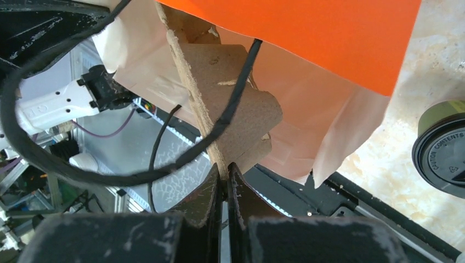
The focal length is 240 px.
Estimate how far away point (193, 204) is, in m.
0.082
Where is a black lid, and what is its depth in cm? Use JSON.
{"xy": [438, 153], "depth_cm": 23.6}
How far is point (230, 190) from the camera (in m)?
0.101
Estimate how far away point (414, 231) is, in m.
0.393
